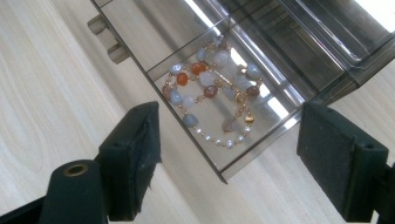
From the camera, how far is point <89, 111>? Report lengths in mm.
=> approximately 234mm
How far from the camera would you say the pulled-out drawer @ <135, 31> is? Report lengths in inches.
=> approximately 9.7in
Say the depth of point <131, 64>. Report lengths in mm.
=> approximately 245mm
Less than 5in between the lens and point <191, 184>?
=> no
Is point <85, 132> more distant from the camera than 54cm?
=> no
